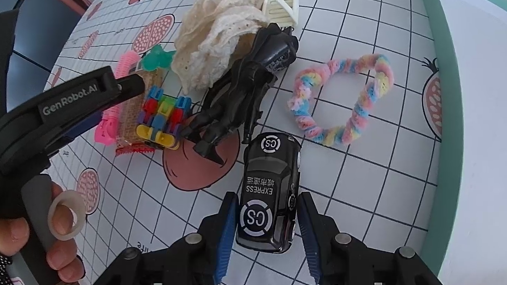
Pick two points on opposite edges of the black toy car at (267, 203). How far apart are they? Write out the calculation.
Physical size ≈ 6.8 cm
Endpoints: (262, 251), (275, 132)
Apparent size = √((275 - 262)² + (251 - 132)²) = 120 px
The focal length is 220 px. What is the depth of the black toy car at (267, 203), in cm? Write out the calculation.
Distance from the camera = focal length · physical size / apparent size = 220 · 6.8 / 120 = 12.5 cm
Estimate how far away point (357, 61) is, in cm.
13.0
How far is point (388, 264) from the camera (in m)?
0.064
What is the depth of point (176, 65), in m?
0.151
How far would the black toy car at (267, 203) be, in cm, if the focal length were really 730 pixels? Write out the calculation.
Distance from the camera = focal length · physical size / apparent size = 730 · 6.8 / 120 = 41.4 cm
